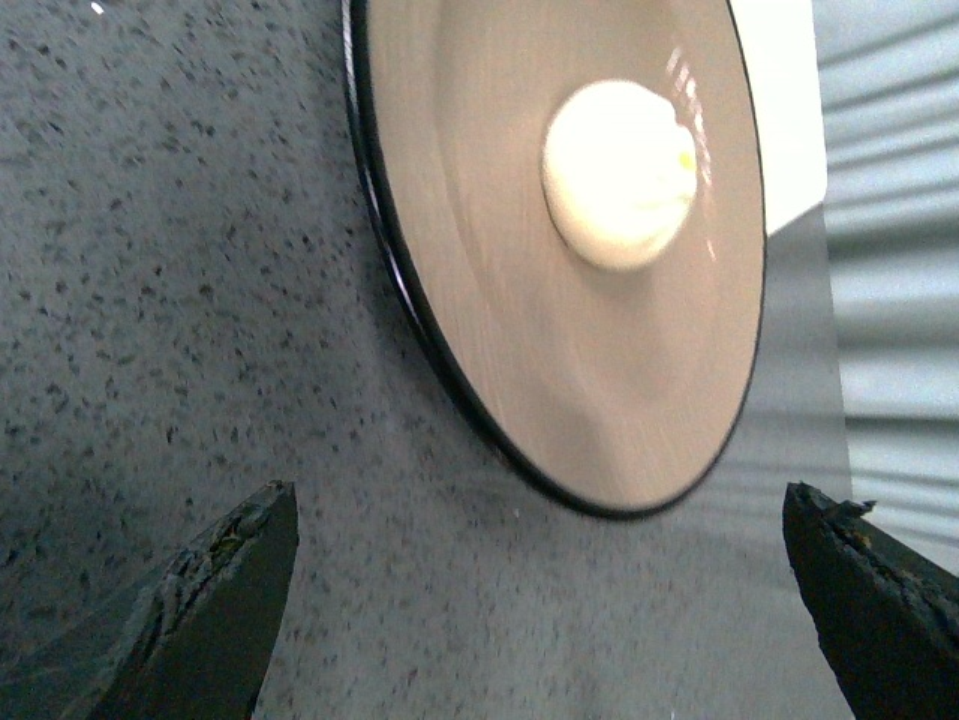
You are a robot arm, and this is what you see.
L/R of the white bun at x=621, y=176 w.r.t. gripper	Right
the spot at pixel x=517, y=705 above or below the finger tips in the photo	Below
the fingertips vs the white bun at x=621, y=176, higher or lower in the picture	Lower
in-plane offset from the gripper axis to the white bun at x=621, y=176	Right by 1.3 inches, up by 1.2 inches
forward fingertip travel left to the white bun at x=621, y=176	4.0 inches
